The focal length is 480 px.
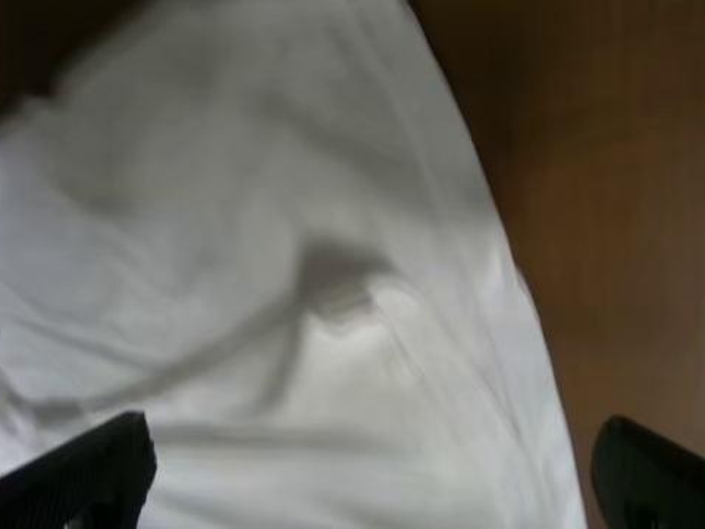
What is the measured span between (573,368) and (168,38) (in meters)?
0.216

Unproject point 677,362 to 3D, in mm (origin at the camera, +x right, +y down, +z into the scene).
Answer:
(104, 31, 147)

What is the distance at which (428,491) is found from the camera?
223 mm

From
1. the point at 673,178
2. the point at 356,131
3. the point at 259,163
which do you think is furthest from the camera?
the point at 259,163

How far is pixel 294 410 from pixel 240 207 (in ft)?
0.360

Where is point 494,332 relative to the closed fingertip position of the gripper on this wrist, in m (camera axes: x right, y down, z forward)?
(0.050, -0.009, 0.083)

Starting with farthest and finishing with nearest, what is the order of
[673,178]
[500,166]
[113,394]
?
[113,394], [500,166], [673,178]

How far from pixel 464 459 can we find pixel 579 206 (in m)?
0.121

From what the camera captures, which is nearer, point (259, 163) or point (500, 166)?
point (500, 166)

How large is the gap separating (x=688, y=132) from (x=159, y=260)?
247 millimetres

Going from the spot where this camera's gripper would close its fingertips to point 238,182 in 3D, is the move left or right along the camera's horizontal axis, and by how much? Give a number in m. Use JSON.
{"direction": "left", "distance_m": 0.056}

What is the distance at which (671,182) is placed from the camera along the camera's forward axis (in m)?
0.132

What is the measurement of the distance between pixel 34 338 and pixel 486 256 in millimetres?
376

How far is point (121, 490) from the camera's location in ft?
0.279

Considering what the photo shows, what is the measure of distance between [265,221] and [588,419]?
0.155 meters

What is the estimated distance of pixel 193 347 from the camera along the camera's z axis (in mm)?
280

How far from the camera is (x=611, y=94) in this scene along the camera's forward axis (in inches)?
5.24

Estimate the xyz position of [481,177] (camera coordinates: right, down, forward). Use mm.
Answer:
(44, -30, 161)

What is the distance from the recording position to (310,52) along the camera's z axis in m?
0.179

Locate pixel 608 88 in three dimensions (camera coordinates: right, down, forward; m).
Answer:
(0.074, -0.051, 0.133)

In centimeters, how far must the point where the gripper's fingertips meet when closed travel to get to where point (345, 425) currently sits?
15.0

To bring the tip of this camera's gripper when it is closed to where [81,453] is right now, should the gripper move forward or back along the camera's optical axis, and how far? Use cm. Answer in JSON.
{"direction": "back", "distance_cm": 2.0}

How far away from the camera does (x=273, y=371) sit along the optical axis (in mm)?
251

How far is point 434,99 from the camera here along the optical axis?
0.526ft

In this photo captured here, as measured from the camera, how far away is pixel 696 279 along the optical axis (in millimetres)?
137

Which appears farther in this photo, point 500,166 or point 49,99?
point 49,99
